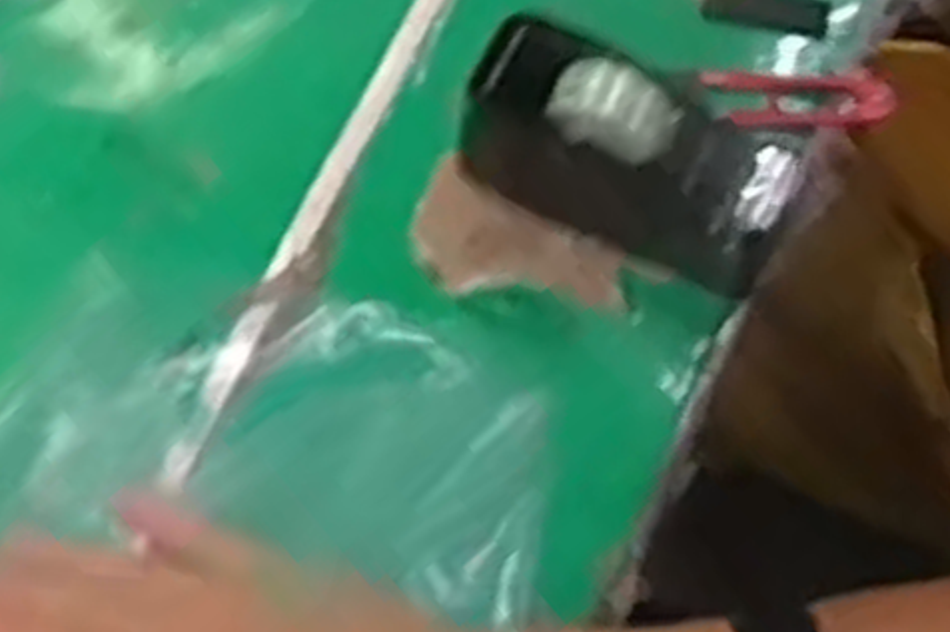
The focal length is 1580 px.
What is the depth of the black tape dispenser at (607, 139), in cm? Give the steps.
Opposite edges: (467, 82), (781, 224)
True size: about 11.9 cm
Size in pixels = sqrt((781 - 467)^2 + (224 - 82)^2) = 345 px
Distance = focal length * true size / size in pixels = 1580 * 11.9 / 345 = 54.5 cm
